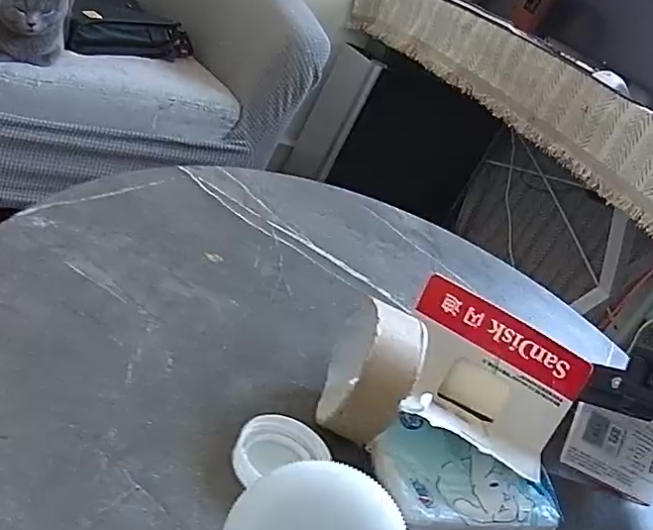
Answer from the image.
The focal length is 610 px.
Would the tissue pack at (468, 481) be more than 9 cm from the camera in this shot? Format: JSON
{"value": true}
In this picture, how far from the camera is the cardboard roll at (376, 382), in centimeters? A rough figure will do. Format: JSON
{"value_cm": 19}
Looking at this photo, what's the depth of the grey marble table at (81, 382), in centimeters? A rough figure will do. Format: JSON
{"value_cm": 18}
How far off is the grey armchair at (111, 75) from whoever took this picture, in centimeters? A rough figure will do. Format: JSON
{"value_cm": 93}
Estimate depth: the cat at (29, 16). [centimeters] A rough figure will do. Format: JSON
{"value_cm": 79}
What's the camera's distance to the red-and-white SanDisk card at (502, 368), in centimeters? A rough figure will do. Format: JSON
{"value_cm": 23}
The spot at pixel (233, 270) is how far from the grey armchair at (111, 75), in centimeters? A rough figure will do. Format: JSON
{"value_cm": 79}
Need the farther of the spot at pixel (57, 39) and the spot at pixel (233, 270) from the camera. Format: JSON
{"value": "spot at pixel (57, 39)"}
